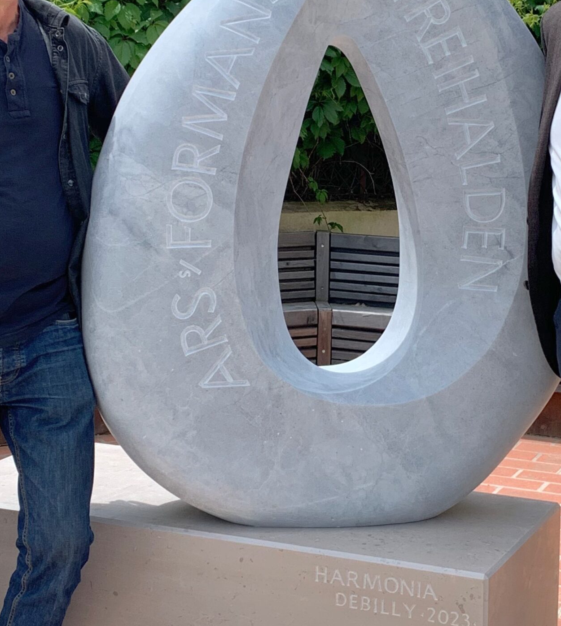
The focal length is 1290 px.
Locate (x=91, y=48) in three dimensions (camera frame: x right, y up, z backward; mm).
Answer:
(-451, 632, -3128)

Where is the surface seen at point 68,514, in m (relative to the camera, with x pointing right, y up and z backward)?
(-0.48, -0.46, -2.95)

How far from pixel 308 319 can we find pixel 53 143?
4047 millimetres

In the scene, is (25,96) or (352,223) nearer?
(25,96)

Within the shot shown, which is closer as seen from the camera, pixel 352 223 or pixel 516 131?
pixel 516 131

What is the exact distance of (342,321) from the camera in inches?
273

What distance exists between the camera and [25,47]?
9.78ft

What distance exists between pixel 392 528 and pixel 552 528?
415 millimetres

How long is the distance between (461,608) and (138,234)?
1091 mm

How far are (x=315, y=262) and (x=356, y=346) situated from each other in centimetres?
64

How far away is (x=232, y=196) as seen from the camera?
294 centimetres

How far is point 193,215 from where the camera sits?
9.61 feet

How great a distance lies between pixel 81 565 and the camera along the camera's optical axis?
3.00 meters

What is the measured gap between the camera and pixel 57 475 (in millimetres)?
2951

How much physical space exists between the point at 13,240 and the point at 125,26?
4.63m

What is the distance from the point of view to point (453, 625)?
2.76 m

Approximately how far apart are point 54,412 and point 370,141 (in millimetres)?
5885

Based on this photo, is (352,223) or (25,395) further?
(352,223)

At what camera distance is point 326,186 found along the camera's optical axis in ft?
28.6

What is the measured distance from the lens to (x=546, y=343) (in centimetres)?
295

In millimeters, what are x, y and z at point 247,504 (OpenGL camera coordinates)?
(-75, -446, -3009)
